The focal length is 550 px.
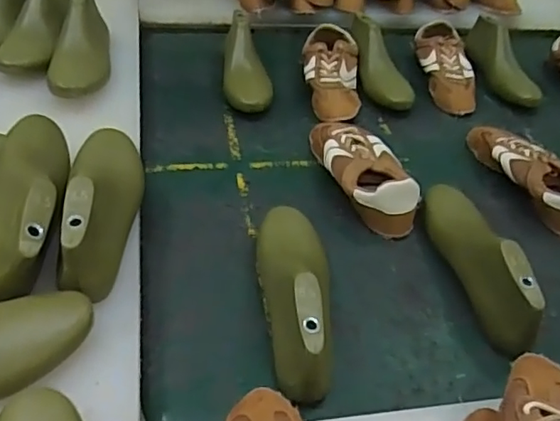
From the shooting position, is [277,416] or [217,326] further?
[217,326]

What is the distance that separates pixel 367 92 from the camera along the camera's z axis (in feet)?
3.240

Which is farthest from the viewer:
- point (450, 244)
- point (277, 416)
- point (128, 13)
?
point (128, 13)

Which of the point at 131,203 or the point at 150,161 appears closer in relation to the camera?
the point at 131,203

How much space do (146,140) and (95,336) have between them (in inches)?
14.60

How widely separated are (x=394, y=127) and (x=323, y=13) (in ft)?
1.102

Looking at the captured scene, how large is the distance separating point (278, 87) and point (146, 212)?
401 mm

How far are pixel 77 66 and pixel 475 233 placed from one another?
609mm

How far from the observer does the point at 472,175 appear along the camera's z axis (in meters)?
0.848

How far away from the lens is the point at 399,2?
1176mm

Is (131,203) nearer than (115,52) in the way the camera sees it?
Yes

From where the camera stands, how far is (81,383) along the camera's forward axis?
0.486 m

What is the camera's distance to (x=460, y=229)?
669 mm

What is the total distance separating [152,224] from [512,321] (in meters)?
0.439

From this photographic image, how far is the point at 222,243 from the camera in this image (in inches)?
27.25

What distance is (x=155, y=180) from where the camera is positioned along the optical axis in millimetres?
769

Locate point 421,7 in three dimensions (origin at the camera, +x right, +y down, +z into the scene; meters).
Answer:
(0.305, -0.437, 1.185)

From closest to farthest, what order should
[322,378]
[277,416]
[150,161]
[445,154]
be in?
[277,416]
[322,378]
[150,161]
[445,154]

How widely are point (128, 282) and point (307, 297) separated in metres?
0.192

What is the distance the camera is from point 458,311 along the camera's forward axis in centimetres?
65.0

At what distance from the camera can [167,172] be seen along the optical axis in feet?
2.575

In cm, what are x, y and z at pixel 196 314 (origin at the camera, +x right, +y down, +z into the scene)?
(-9.3, 11.6, 61.2)

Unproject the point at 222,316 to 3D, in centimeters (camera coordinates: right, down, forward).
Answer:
(-6.4, 11.8, 61.2)
